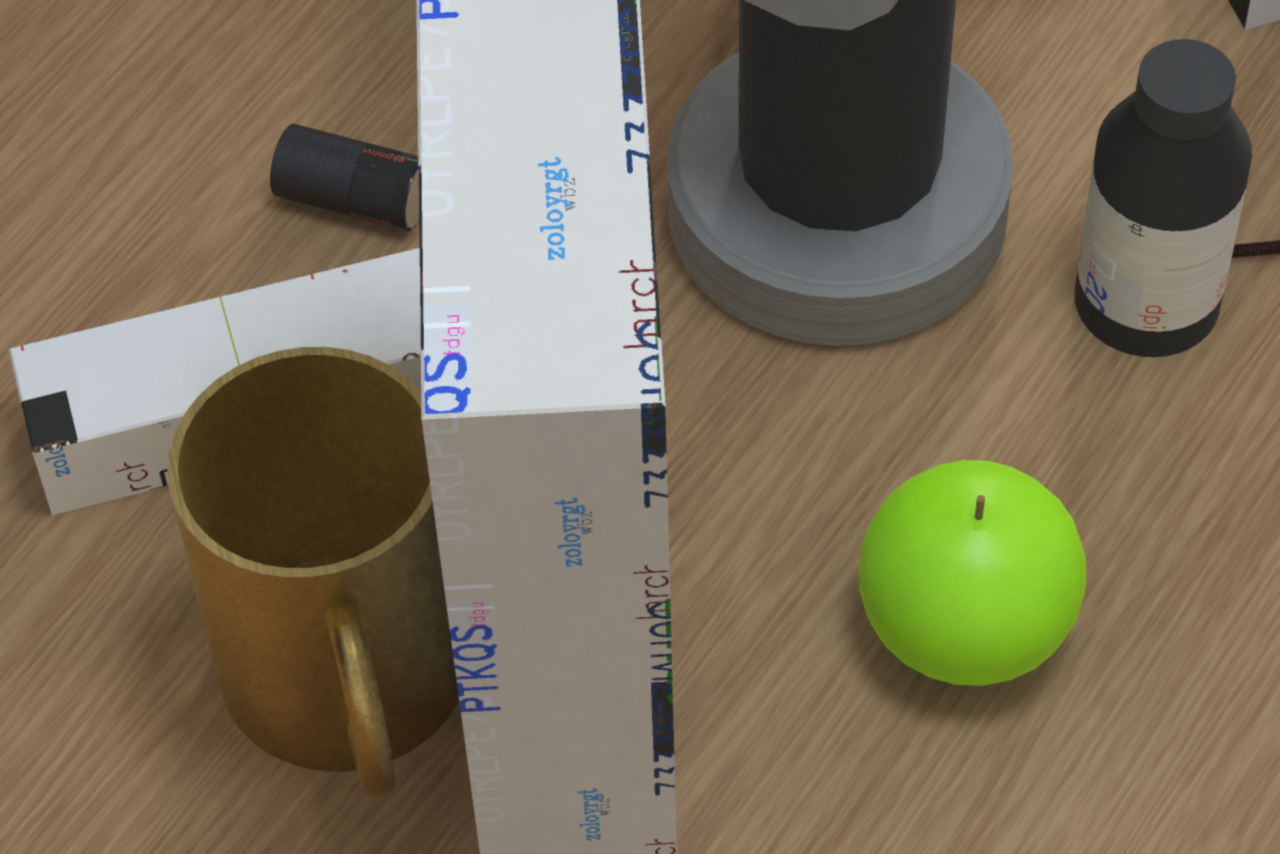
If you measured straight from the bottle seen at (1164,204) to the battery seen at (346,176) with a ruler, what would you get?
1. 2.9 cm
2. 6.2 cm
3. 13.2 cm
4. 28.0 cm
4.
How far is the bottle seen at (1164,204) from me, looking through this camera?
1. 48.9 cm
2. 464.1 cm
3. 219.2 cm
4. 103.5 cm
4.
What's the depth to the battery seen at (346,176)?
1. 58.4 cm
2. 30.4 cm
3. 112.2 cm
3.
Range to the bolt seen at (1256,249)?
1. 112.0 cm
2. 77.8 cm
1.
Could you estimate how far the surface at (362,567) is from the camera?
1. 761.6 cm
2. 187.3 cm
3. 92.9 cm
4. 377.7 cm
3.
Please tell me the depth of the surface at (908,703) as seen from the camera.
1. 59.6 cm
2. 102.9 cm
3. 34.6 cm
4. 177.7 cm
2.
